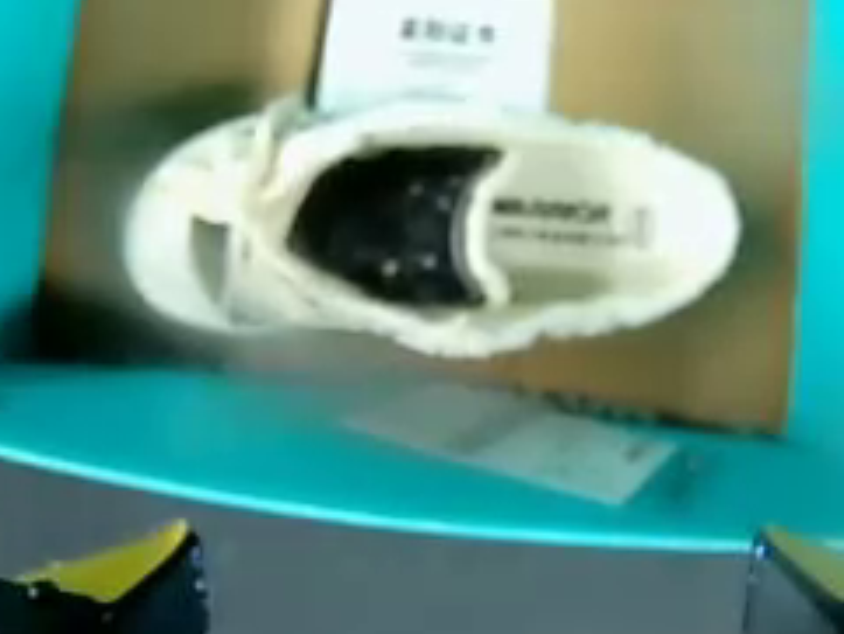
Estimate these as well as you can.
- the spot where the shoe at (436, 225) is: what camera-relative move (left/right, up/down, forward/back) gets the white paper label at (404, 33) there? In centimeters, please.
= 2.0 to the right; 9.9 down; 8.0 back
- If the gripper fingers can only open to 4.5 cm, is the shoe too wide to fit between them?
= Yep
